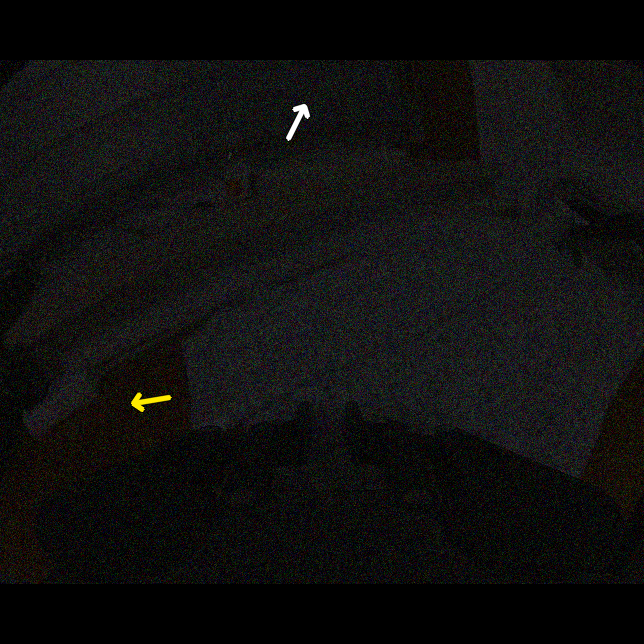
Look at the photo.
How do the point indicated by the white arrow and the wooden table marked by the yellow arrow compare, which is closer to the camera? wooden table marked by the yellow arrow
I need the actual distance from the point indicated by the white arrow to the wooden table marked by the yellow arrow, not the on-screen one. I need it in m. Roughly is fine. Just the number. 0.43
